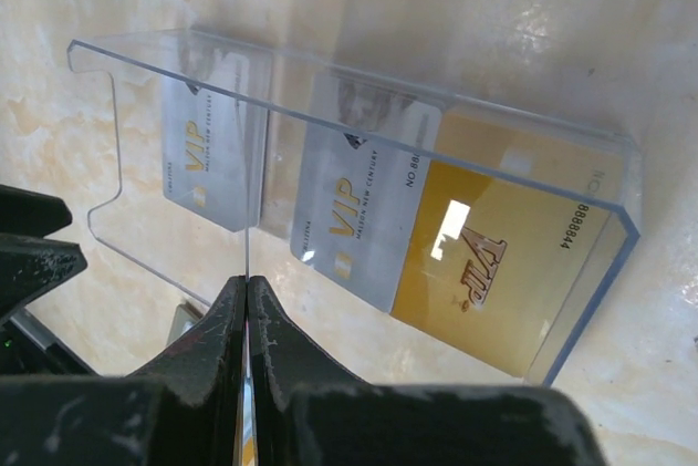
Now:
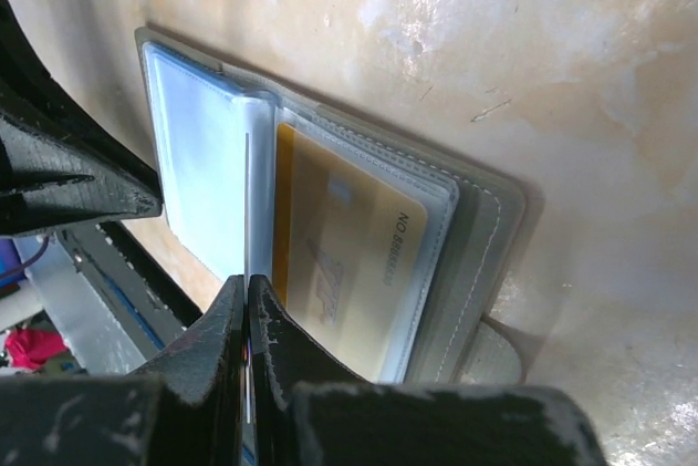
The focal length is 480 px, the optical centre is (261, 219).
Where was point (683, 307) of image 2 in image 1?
out of view
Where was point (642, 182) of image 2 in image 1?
out of view
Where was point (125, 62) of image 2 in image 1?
hidden
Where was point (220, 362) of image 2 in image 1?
on the gripper
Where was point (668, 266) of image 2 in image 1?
out of view
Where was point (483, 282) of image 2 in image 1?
out of view
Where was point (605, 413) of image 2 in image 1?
out of view
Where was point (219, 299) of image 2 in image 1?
on the gripper
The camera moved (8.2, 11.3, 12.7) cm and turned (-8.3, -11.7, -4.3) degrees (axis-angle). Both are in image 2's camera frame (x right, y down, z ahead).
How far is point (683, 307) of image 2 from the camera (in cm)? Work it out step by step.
In image 1: out of view, so can't triangulate
Estimated depth ≈ 8.7 cm
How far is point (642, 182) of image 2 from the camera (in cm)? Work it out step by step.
In image 1: out of view, so can't triangulate
Estimated depth ≈ 8.4 cm
